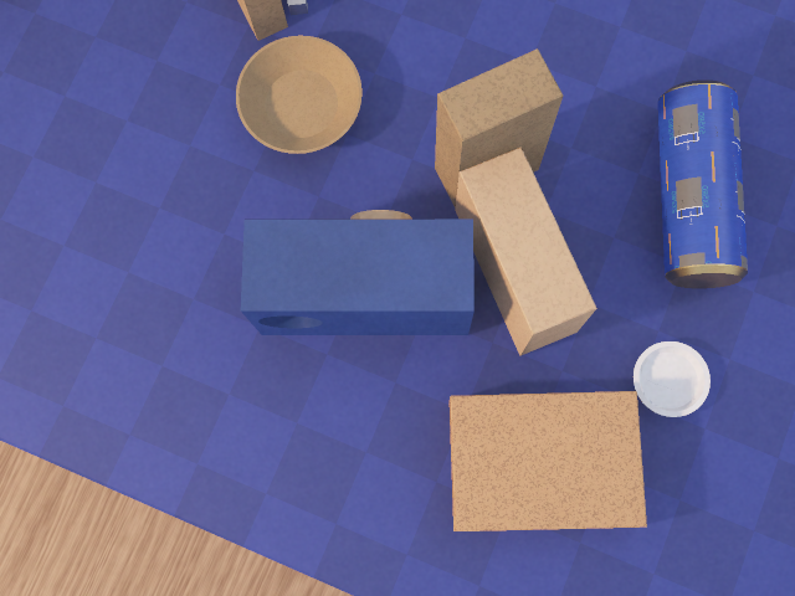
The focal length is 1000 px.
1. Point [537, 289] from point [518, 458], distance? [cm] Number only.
11.1
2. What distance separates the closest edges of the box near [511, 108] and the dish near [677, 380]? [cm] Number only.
14.7
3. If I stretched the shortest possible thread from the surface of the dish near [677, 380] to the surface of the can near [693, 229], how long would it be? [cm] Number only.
3.8
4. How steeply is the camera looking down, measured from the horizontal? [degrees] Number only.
77
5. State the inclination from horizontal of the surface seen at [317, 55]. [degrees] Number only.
46
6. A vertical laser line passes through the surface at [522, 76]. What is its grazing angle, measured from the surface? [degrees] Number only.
90
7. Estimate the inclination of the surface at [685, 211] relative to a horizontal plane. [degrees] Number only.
41
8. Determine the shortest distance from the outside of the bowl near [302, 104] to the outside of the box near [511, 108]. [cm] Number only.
6.3
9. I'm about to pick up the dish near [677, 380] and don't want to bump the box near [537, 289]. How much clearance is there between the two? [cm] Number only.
4.4
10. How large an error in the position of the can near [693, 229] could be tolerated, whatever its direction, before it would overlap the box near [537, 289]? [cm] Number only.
6.5
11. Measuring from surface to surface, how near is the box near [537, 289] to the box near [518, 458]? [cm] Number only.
3.0
